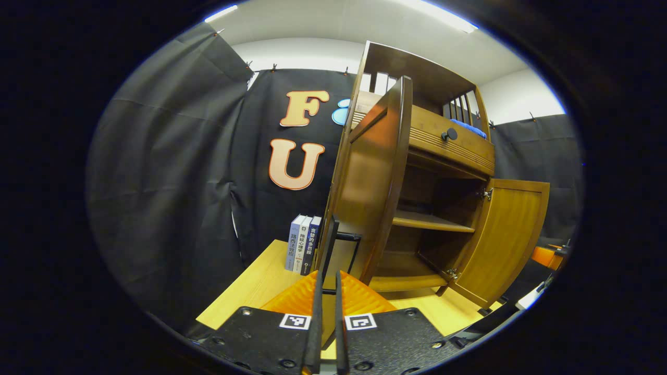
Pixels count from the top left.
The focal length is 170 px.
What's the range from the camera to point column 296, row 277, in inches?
22.8 inches.
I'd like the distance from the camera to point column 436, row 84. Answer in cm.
58.6 centimetres.
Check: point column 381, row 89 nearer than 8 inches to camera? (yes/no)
No.
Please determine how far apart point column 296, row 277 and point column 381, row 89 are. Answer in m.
0.862 metres.
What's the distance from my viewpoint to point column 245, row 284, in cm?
42.4 centimetres.
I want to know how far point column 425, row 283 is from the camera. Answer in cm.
49.2 centimetres.
